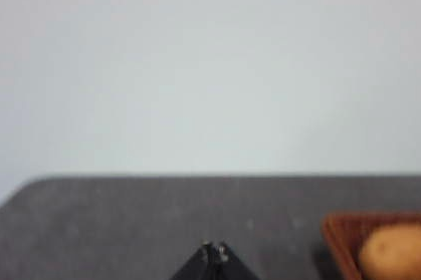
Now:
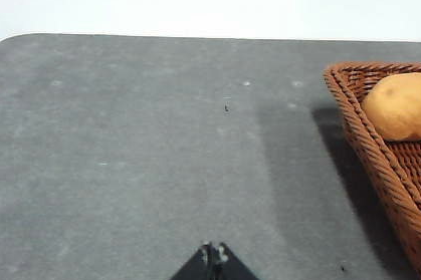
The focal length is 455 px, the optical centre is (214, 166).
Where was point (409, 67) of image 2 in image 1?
[398, 219]
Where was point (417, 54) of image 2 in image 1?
[409, 190]
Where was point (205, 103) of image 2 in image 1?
hidden
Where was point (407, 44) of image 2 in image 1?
[399, 179]
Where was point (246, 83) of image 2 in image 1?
[249, 224]
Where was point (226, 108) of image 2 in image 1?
hidden
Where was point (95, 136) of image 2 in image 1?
out of view
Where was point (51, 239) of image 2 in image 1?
out of view
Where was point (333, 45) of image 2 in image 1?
[329, 181]
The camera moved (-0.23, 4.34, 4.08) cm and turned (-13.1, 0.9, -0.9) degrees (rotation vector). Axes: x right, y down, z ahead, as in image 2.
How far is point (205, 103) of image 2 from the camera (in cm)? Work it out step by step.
Same point in image 1: hidden, so can't triangulate
Depth by eye ≈ 51.3 cm
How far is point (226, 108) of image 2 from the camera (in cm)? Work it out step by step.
Same point in image 1: hidden, so can't triangulate
Depth by eye ≈ 50.5 cm
